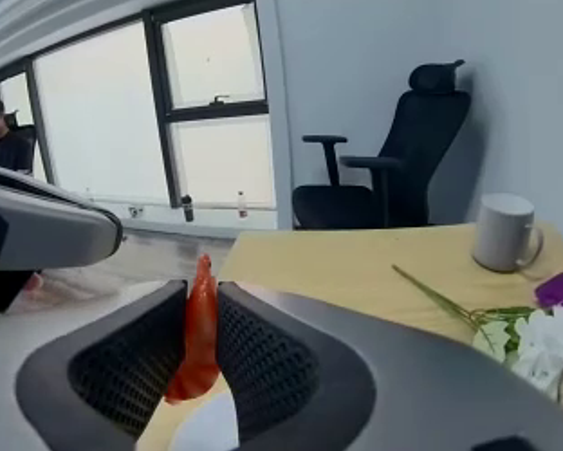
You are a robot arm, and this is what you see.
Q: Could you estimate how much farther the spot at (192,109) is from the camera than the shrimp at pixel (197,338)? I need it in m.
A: 1.79 m
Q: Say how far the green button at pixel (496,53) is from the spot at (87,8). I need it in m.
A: Not in view
